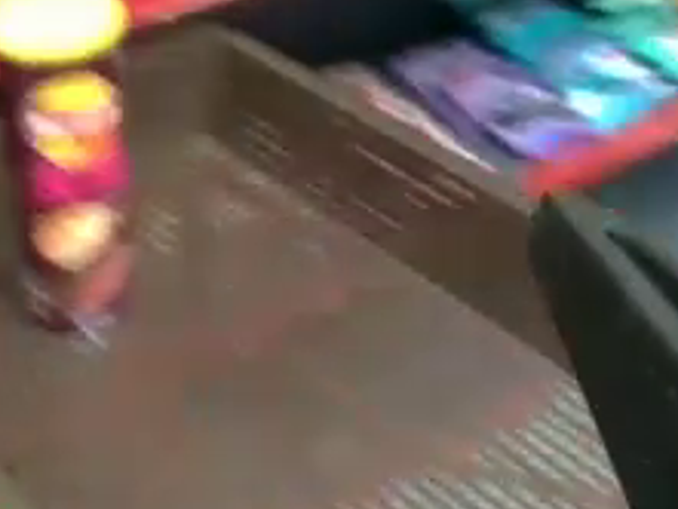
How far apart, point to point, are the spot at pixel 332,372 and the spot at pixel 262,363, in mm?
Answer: 40
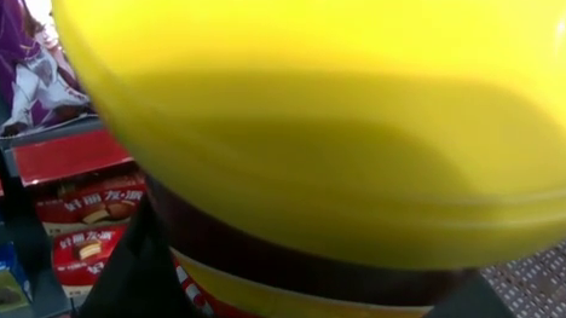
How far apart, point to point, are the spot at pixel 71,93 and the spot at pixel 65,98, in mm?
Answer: 7
